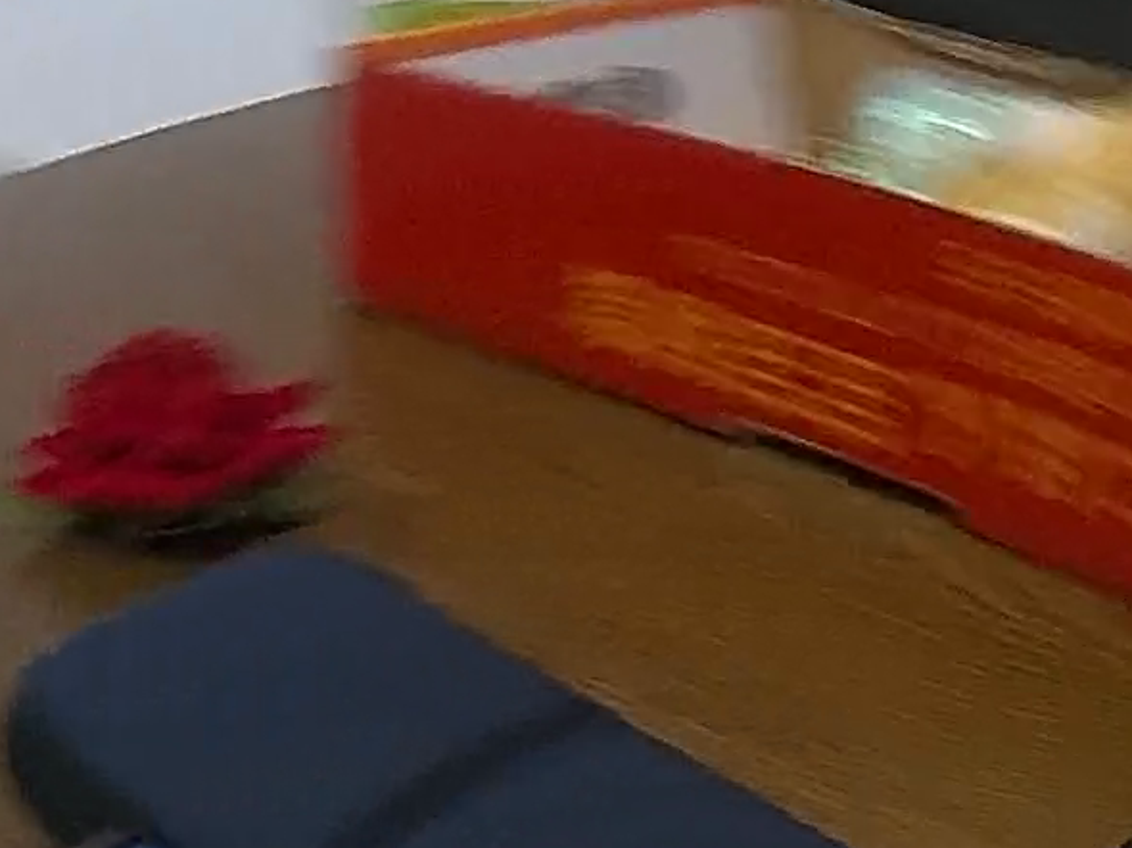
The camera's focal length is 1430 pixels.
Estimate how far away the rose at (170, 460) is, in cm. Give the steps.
Real size ≈ 3.9 cm
Endpoints: (142, 524), (220, 347)
Size in pixels = sqrt((220 - 142)^2 + (524 - 347)^2) = 193 px
Distance = focal length * real size / size in pixels = 1430 * 3.9 / 193 = 28.9 cm
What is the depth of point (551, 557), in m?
0.293
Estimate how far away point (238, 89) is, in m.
0.860
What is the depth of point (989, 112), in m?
0.450
